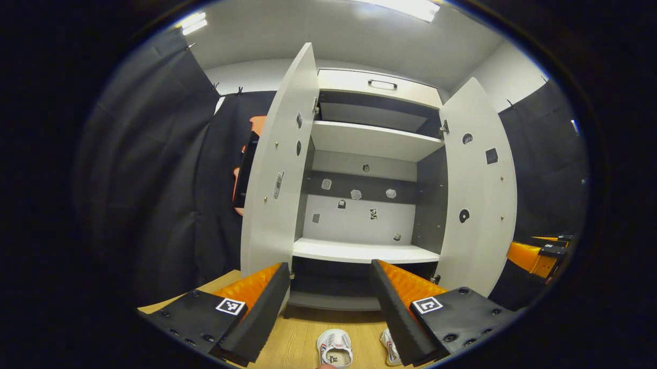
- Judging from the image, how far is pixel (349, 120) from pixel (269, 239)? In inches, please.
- 26.3 inches
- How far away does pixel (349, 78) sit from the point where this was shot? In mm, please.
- 520 millimeters
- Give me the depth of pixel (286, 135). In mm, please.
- 294 millimeters
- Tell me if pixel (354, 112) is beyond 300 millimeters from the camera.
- yes
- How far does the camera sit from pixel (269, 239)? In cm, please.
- 26.2 centimeters
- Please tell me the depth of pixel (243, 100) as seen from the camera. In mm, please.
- 977 millimeters
